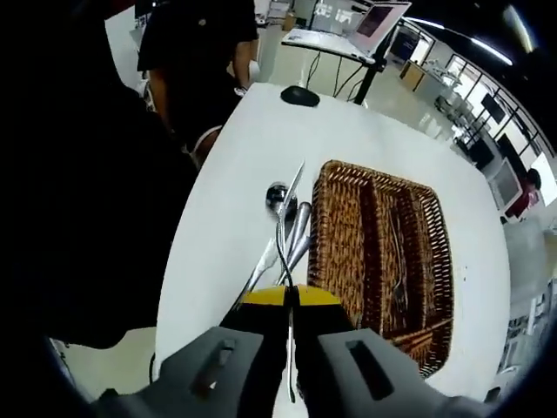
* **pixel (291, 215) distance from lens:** 10.4 inches.
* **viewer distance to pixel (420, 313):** 7.1 inches.
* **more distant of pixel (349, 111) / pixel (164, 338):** Pixel (349, 111).
